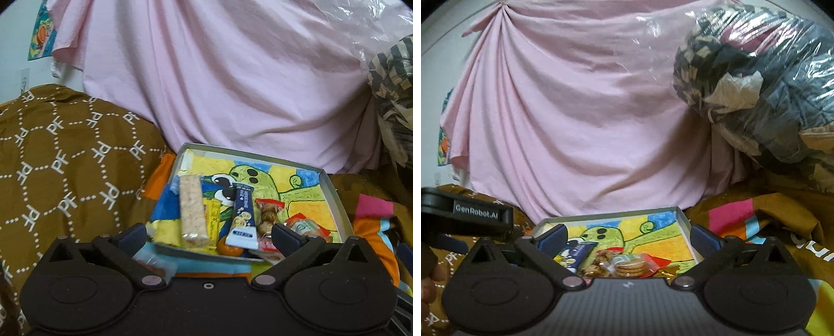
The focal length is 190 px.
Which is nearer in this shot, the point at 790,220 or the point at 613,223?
the point at 790,220

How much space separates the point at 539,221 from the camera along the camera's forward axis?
1.550 feet

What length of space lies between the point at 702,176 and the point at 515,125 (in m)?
0.566

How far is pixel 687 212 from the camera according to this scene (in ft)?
1.461

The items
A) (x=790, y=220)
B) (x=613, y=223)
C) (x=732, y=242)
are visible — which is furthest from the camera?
(x=613, y=223)

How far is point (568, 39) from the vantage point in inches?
18.91

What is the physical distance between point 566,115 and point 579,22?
0.347m

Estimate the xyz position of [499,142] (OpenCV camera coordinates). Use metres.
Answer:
(-0.378, -0.106, 0.460)

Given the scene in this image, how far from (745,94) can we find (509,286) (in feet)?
1.166

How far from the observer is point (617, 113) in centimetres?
51.3

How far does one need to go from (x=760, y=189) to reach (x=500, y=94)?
838 mm

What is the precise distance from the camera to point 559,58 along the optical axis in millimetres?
517

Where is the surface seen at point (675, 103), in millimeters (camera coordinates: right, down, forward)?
(135, -219, 518)

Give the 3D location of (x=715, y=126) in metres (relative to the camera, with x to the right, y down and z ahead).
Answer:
(0.204, -0.125, 0.409)

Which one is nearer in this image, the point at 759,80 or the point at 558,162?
the point at 759,80

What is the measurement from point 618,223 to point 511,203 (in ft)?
1.015

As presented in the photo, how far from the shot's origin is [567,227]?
18.58 inches

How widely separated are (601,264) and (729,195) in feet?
1.027

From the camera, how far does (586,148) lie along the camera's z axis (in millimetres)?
499

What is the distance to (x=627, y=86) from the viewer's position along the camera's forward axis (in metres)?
0.510

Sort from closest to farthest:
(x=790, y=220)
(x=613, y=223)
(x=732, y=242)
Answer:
(x=732, y=242) < (x=790, y=220) < (x=613, y=223)

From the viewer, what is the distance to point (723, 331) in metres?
0.032
